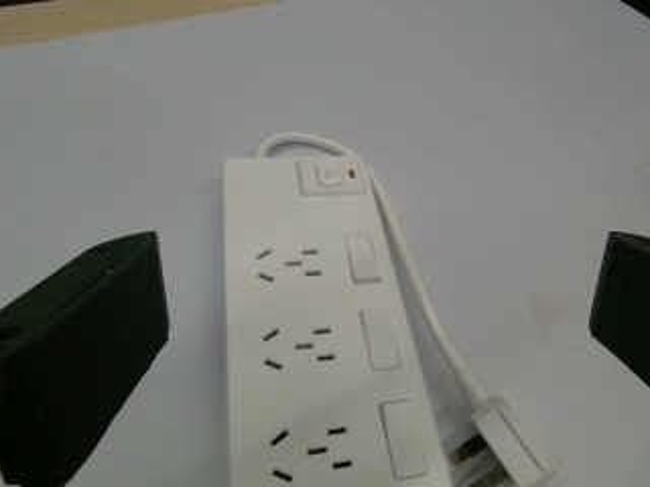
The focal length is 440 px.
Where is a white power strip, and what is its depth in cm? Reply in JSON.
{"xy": [332, 427], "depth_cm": 17.9}
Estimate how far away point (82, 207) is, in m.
0.25
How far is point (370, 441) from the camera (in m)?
0.18
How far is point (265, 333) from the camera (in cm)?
19.9
